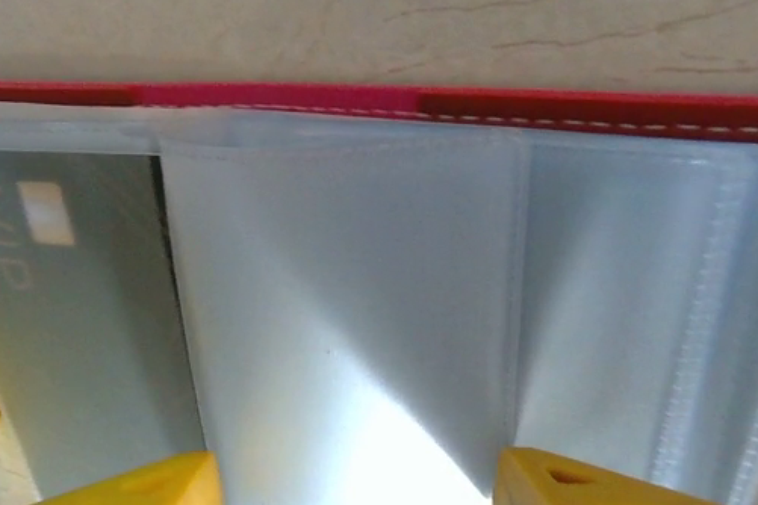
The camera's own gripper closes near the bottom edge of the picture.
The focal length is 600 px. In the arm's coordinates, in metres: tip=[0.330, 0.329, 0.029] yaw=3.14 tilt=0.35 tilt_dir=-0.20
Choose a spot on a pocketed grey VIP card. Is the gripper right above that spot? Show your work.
Pocketed grey VIP card: at (55, 238)
Where the gripper would land: (367, 456)
Error right in the image ≈ -0.053 m
Error up in the image ≈ 0.034 m
Image right, in the arm's axes = (cos(yaw), sin(yaw)) = (cos(3.14), sin(3.14)) = (-1.000, 0.002)
Image up, in the arm's axes = (-sin(yaw), cos(yaw)) = (-0.002, -1.000)
Move = error right · image right + error up · image up = -0.053 · (-1.000, 0.002) + 0.034 · (-0.002, -1.000) = (0.053, -0.034) m
Target = tip + move = (0.330, 0.329) + (0.053, -0.034) = (0.383, 0.295) m
Length of the move = √(0.053² + (-0.034)²) = 0.063 m
Lined up (within 0.02 m)? 0.063 ≥ 0.02, so no
